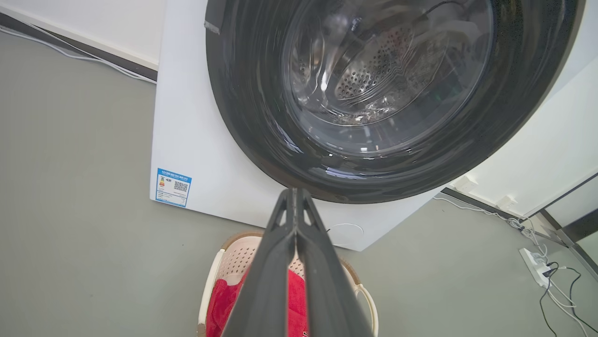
farther of point (490,266) and point (243,11): point (490,266)
power strip pixel: (534,265)
basket in view: yes
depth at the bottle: bottle not found
